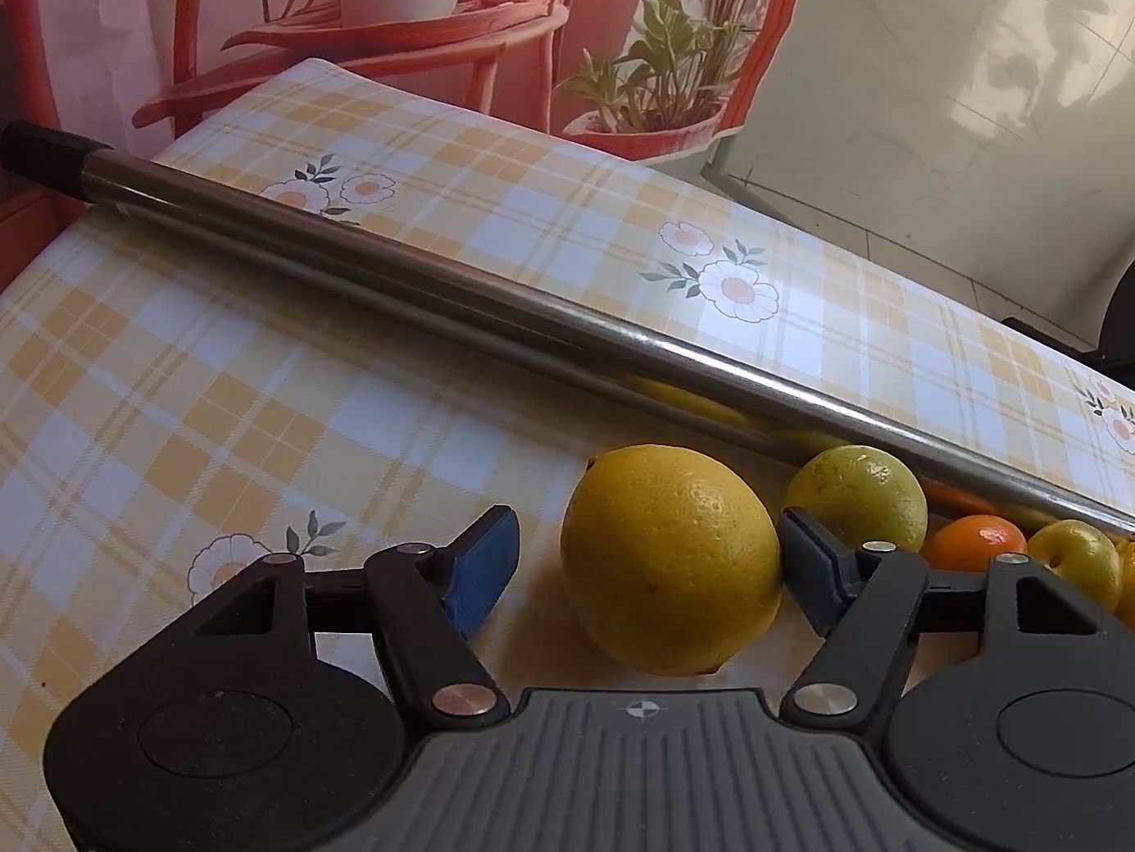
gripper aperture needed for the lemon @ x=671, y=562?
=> 0.049 metres
